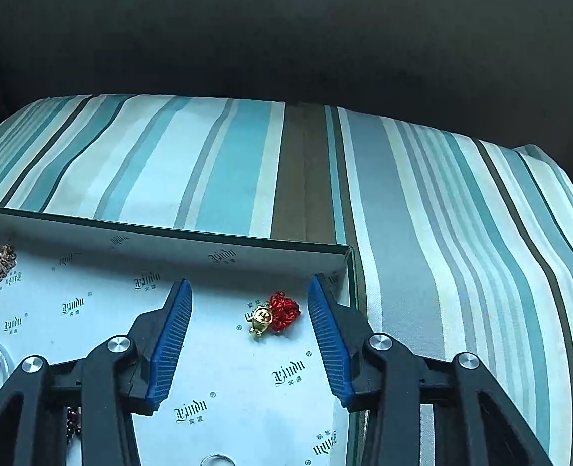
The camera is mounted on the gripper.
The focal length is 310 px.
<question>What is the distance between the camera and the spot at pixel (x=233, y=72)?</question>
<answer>It's about 21.5 inches away.</answer>
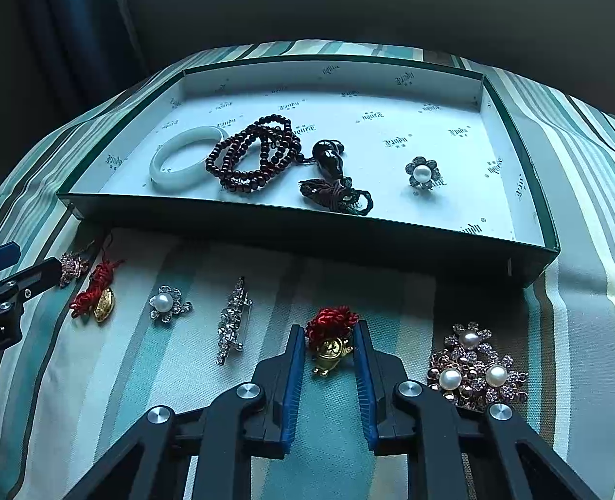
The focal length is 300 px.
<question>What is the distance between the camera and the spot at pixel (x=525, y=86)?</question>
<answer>It's about 12.4 inches away.</answer>
